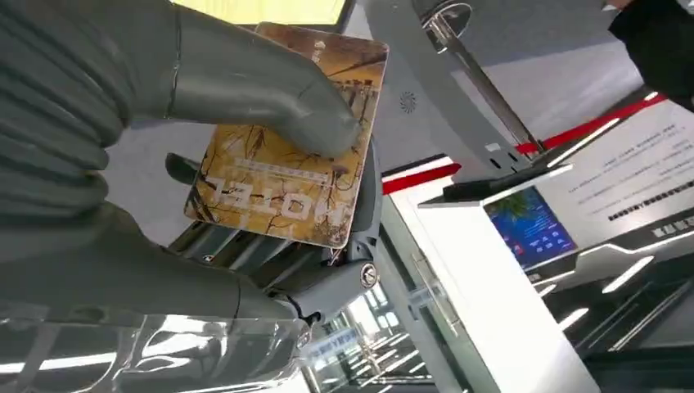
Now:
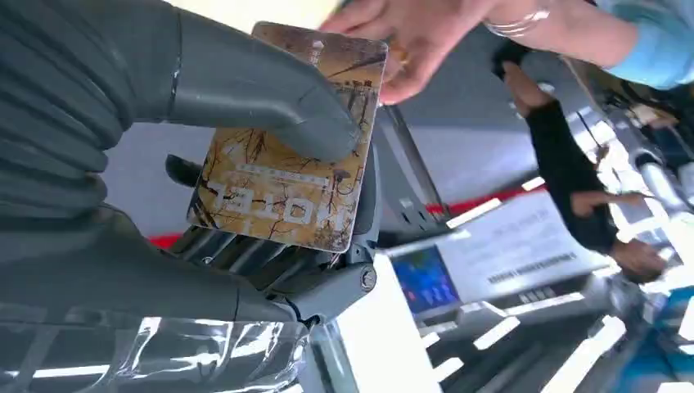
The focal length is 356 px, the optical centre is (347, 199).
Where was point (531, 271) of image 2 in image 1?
[662, 200]
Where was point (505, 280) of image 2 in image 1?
[629, 215]
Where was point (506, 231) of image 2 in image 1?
[621, 159]
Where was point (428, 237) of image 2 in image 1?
[523, 181]
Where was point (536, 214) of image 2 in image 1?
[659, 132]
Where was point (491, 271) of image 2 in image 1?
[609, 207]
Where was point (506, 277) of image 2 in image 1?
[630, 212]
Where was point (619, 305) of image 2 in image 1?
out of view
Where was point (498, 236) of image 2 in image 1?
[612, 166]
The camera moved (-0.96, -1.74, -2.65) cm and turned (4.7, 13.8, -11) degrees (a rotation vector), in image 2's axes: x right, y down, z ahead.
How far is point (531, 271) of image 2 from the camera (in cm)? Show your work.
Same point in image 1: (662, 200)
Lens distortion: small
Corrected for the turn = (662, 200) rotated by (-4.7, -13.8, 11) degrees = (529, 271)
Parallax in x = 529 - 531 = -2 px, too small to triangulate
Estimated depth ≈ 654.2 cm
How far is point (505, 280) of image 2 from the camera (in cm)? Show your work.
Same point in image 1: (629, 215)
Lens distortion: small
Corrected for the turn = (629, 215) rotated by (-4.7, -13.8, 11) degrees = (503, 280)
Parallax in x = 503 - 505 = -2 px, too small to triangulate
Estimated depth ≈ 697.8 cm
